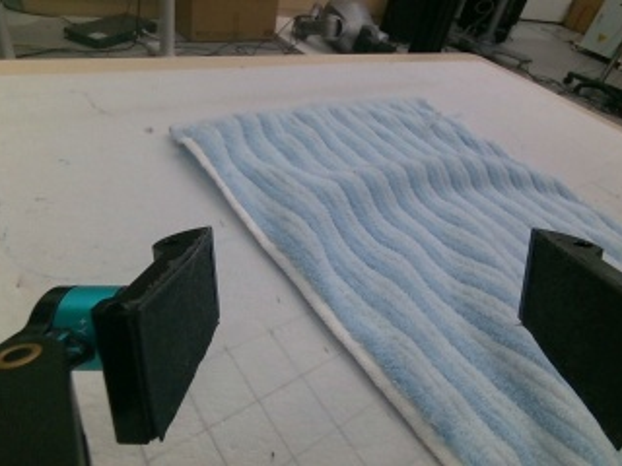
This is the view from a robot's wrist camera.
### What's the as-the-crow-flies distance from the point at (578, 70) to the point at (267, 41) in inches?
98.4 inches

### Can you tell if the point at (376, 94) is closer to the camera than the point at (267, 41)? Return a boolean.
true

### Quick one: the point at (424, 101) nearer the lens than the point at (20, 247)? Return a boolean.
false

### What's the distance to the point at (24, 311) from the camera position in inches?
6.4 inches

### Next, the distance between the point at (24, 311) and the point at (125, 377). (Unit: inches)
4.9 inches

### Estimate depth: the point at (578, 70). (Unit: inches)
126.5 inches

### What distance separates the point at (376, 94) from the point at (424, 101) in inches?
2.0 inches

